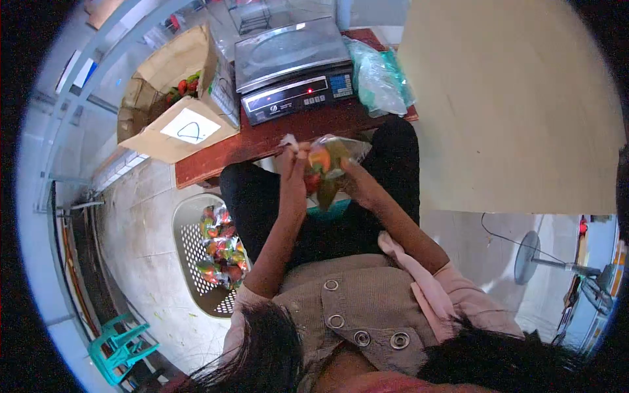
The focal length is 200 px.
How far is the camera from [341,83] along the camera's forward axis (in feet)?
1.730

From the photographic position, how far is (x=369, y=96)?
21.04 inches

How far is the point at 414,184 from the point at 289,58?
50.5 centimetres

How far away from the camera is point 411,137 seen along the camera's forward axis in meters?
0.496

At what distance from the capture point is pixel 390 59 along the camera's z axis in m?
0.555

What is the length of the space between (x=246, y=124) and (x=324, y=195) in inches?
14.72

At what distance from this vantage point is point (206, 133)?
1.592 feet

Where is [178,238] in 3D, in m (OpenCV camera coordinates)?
(-0.557, 0.175, 0.611)

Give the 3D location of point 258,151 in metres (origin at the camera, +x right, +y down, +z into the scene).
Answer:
(-0.195, -0.123, 0.574)

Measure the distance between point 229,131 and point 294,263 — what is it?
0.456m

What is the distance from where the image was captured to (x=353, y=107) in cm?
55.1

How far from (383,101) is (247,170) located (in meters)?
0.454

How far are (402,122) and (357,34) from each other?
401mm

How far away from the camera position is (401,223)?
37.4 centimetres

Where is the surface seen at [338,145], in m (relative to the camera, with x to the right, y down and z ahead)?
(0.028, -0.090, 0.377)

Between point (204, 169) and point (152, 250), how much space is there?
1.058 metres

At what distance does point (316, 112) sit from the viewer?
558mm

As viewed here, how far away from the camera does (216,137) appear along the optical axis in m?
0.577
